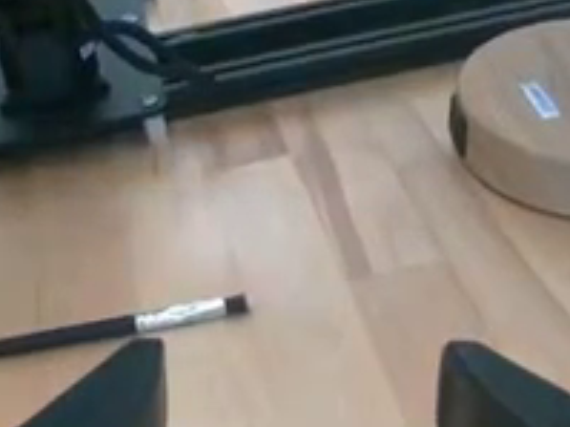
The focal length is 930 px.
* **point-to-point distance the spot at pixel (x=30, y=313)–the spot at pixel (x=479, y=7) (cm):** 34.8
* **the spot at pixel (x=479, y=7) minus the spot at pixel (x=405, y=239) depth (cm):** 15.3
* **depth at the spot at pixel (x=179, y=385) (cm):** 38.8
* **viewer distance to the spot at pixel (x=41, y=84) (cm):** 52.0
* **camera depth of the spot at pixel (x=239, y=414) (cm):** 37.3
* **straight-line distance the spot at pixel (x=41, y=84) to the spot at pixel (x=179, y=385) (cm):** 21.8
